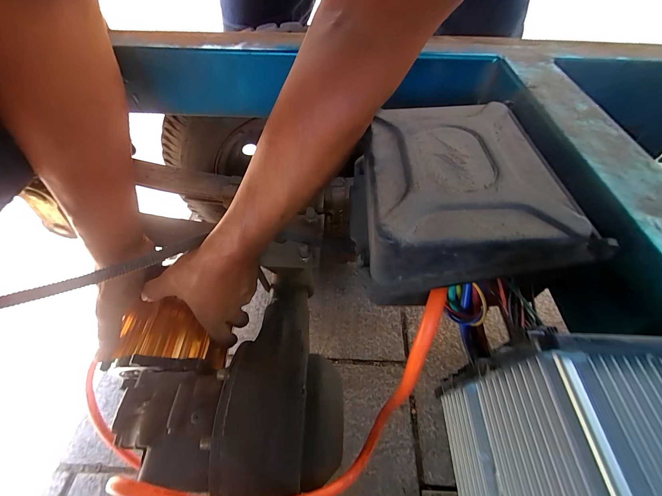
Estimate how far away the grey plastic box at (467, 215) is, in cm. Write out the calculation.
Edges: (352, 240), (613, 240)
True size: about 19.8 cm
Size in pixels = 613 - 352 = 261 px
Focal length: about 280 px
Distance = focal length * true size / size in pixels = 280 * 19.8 / 261 = 21.2 cm
